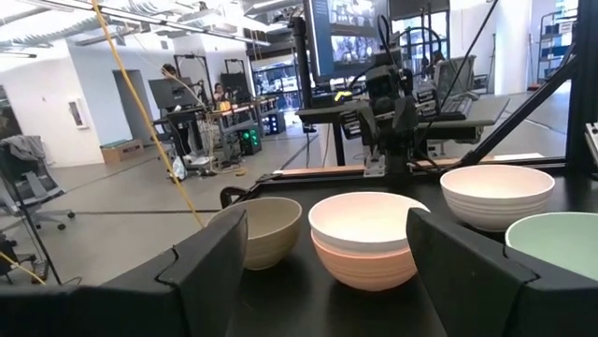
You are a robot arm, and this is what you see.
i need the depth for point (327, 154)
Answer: Along the camera's viewing axis, point (327, 154) is 182.4 centimetres out.
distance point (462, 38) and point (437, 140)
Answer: Point (462, 38) and point (437, 140) are 481.8 centimetres apart.
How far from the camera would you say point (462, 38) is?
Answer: The estimated depth of point (462, 38) from the camera is 488.3 centimetres.
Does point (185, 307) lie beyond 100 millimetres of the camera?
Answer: No.
